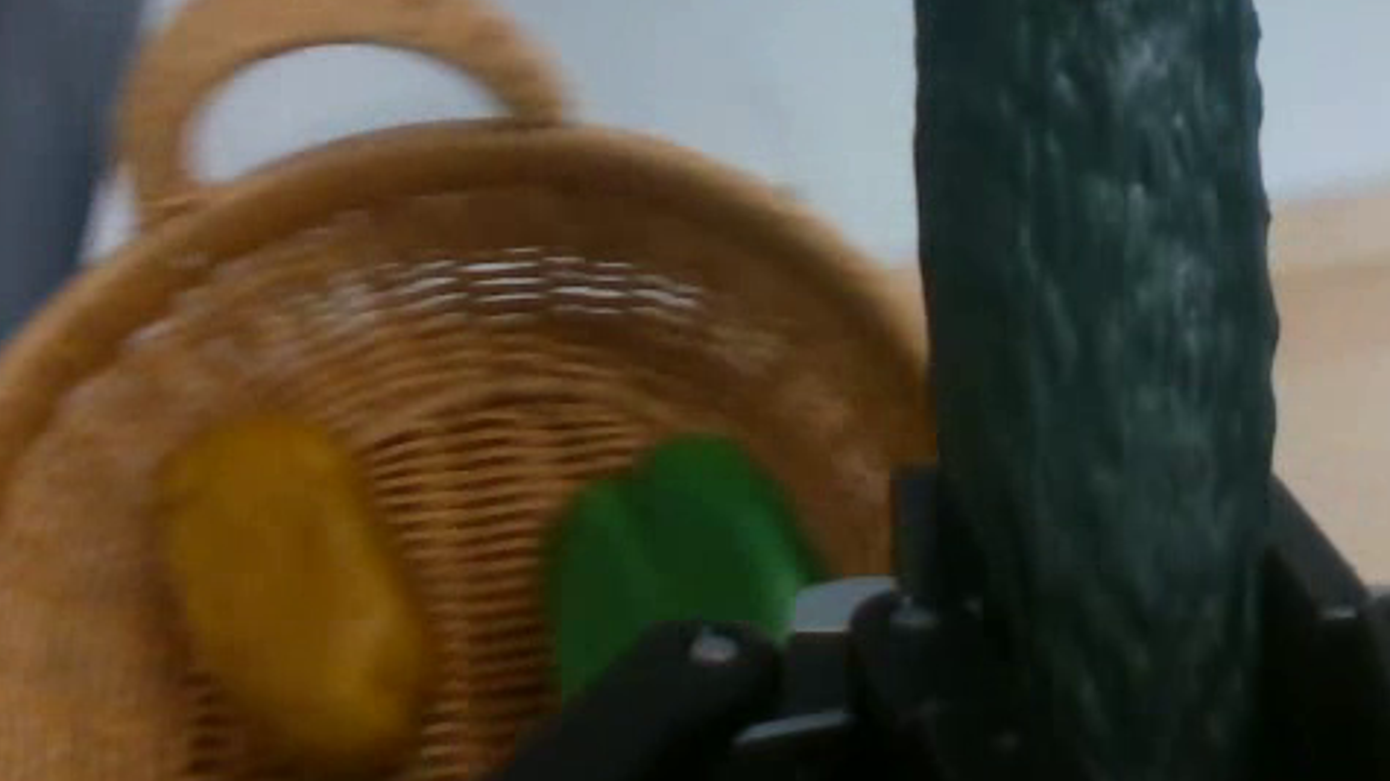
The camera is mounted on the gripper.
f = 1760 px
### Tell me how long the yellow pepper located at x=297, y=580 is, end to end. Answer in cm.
about 8.6 centimeters

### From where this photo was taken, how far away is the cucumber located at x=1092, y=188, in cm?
about 14.0 centimeters

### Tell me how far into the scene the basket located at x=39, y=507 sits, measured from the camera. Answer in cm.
about 42.5 centimeters

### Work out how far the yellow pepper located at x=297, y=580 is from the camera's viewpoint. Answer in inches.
about 15.6 inches

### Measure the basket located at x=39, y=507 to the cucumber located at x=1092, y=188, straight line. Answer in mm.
about 357 millimeters

